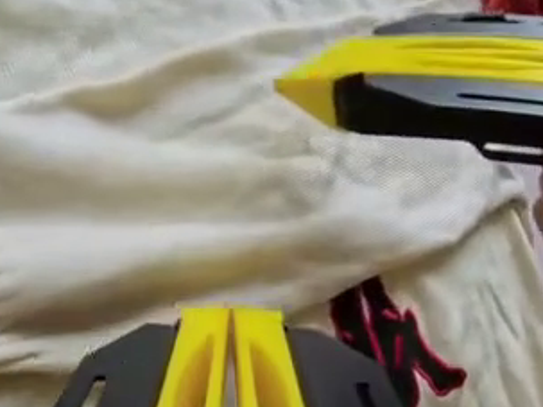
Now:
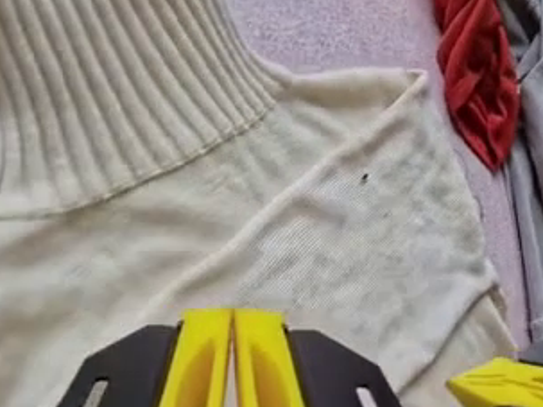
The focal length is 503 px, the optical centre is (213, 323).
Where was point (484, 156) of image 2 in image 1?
hidden
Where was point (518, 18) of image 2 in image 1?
out of view
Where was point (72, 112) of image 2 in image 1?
out of view
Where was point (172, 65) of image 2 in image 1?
out of view
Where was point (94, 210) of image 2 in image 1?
out of view
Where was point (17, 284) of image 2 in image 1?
out of view
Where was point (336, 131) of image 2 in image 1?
out of view
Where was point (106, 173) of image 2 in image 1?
out of view
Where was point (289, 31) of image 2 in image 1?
out of view
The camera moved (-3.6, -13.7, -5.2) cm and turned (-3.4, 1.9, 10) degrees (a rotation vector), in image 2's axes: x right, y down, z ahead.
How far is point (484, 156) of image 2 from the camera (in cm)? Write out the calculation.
In image 1: hidden, so can't triangulate
Estimated depth ≈ 50.8 cm
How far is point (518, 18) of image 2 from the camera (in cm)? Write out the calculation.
In image 1: out of view, so can't triangulate
Estimated depth ≈ 50.3 cm
